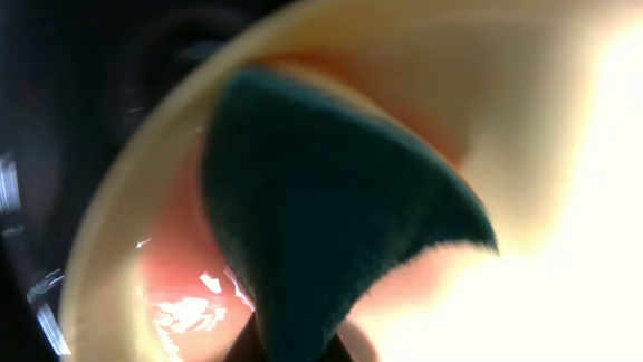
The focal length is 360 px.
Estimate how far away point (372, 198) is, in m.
0.076
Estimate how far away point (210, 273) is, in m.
0.093
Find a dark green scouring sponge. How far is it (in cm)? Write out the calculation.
Location: (334, 194)
Opposite edges: (236, 74), (372, 283)
Span in the image = √((372 - 236)² + (283 - 74)²) = 249 px
Real span ≈ 5.3 cm
Distance = focal length · real span / span in the image = 360 · 5.3 / 249 = 7.7 cm
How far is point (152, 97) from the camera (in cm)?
7.6
